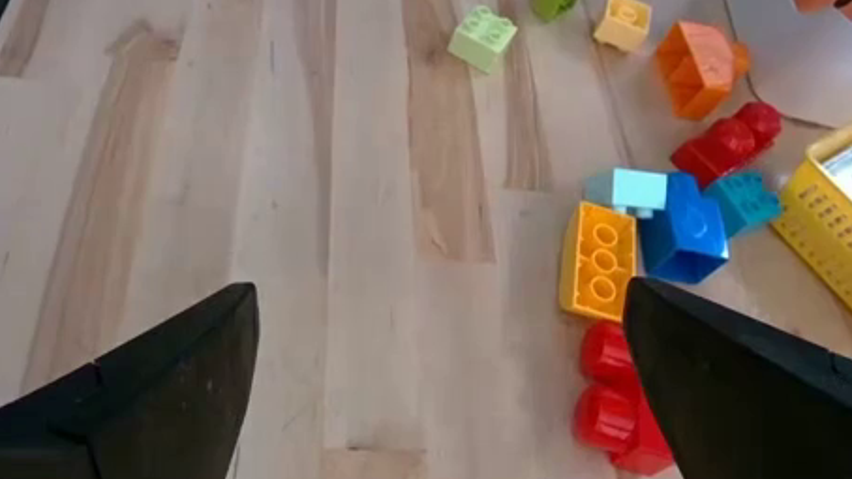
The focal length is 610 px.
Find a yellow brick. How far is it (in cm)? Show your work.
Location: (620, 32)
Edges: (616, 46), (633, 0)
Apparent size = √((633 - 616)² + (46 - 0)²) = 49 px
Real size ≈ 3.5 cm
Distance = focal length × real size / apparent size = 610 × 3.5 / 49 = 43.6 cm
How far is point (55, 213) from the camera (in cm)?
28.3
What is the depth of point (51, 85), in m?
0.320
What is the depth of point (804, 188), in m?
0.342
